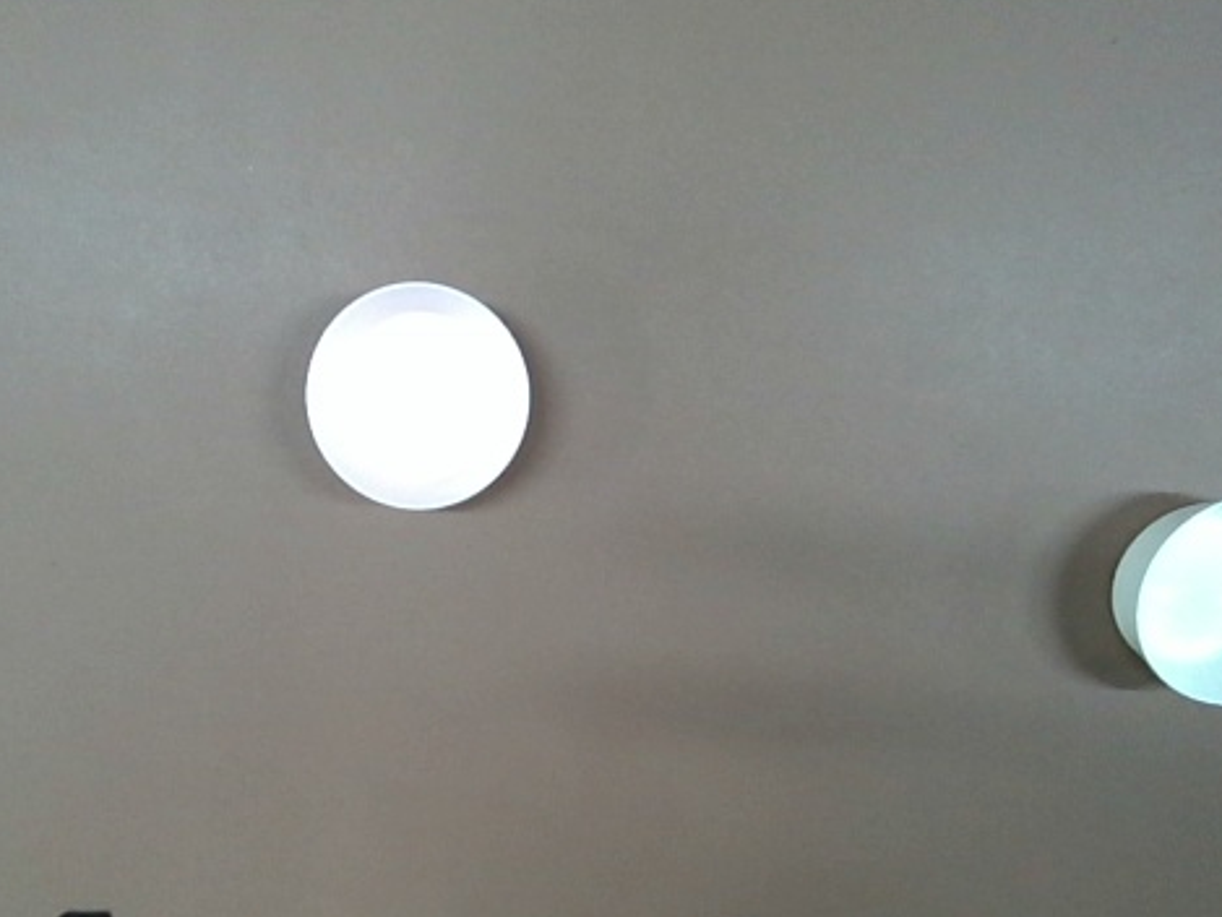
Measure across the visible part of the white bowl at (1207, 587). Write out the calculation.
Physical size ≈ 11.2 cm
Opposite edges: (1207, 504), (1207, 702)
Apparent size = 702 − 504 = 198 px
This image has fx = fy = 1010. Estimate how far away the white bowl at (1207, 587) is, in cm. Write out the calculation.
Distance from the camera = focal length × physical size ÷ apparent size = 1010 × 11.2 ÷ 198 = 57.1 cm
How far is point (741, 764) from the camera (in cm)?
61.8
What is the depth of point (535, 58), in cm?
54.3
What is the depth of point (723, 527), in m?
0.592
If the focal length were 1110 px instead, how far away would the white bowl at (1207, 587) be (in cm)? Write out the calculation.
Distance from the camera = focal length × physical size ÷ apparent size = 1110 × 11.2 ÷ 198 = 62.8 cm
